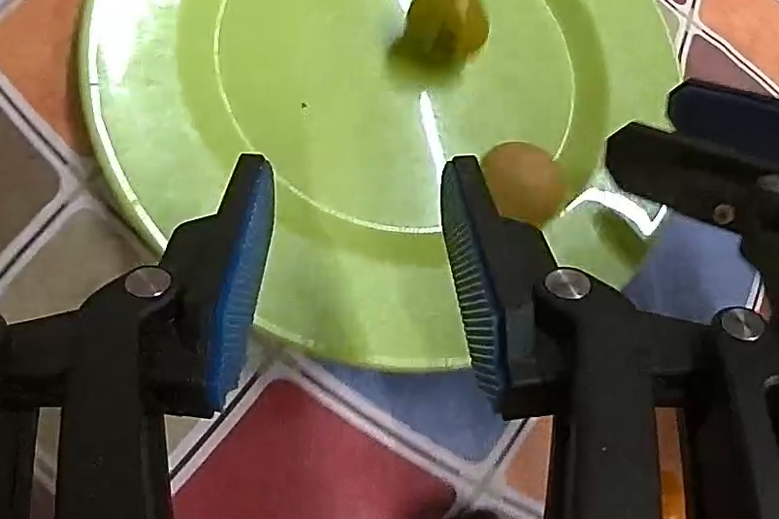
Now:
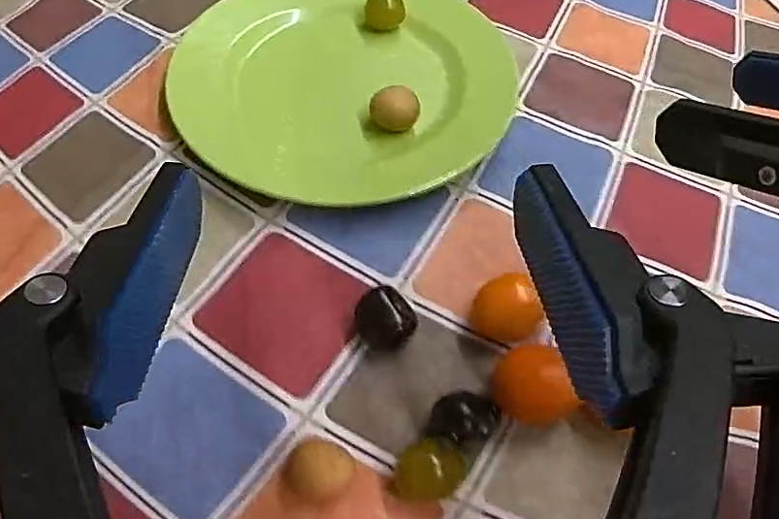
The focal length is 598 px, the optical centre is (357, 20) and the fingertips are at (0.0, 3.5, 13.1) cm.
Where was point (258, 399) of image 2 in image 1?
out of view
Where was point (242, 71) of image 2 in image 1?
out of view
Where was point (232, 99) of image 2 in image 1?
[212, 41]
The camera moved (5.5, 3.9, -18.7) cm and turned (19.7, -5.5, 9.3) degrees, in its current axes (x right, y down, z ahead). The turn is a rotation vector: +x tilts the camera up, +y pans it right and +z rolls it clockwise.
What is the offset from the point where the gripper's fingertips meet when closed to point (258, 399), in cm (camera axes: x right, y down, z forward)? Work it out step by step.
Same point in image 1: out of view, so can't triangulate
Estimated depth ≈ 21.9 cm
Right of the camera ≈ -4.3 cm
Down from the camera ≈ 16.4 cm
From the fingertips = (right, down, depth) - fingertips = (-4.3, 16.4, 21.9) - (0.0, 3.5, 13.1) = (-4.3, 12.9, 8.8) cm
Between the fingers? no
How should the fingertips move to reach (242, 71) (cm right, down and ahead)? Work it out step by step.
Same point in image 1: out of view, so can't triangulate
Estimated depth ≈ 38.7 cm
Right of the camera ≈ -7.6 cm
Down from the camera ≈ 3.3 cm
From the fingertips = (right, down, depth) - fingertips = (-7.6, 3.3, 38.7) - (0.0, 3.5, 13.1) = (-7.6, -0.2, 25.6) cm
Between the fingers? no
